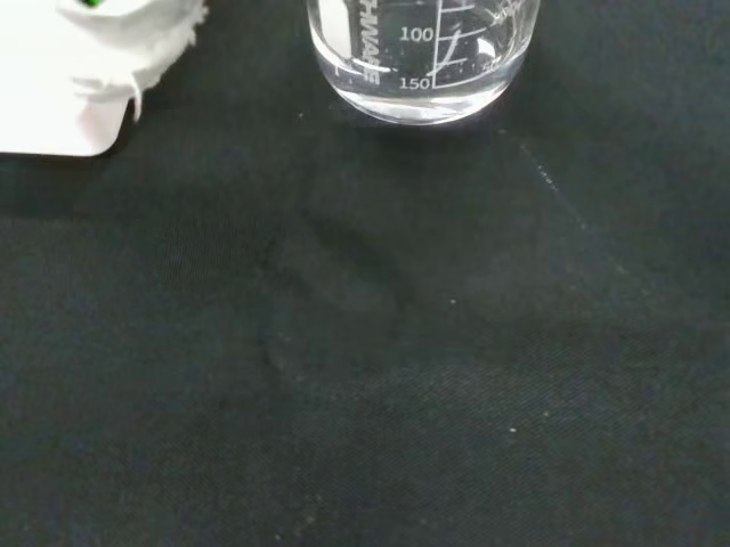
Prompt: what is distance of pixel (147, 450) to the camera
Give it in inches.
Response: roughly 6.2in

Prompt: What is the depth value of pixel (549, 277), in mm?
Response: roughly 175mm

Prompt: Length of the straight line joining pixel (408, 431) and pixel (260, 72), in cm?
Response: roughly 11.4cm

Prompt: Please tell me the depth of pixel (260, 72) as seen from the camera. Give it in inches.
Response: roughly 8.1in

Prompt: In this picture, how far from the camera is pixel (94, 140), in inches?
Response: roughly 7.3in

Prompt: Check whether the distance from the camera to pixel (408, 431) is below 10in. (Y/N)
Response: Y

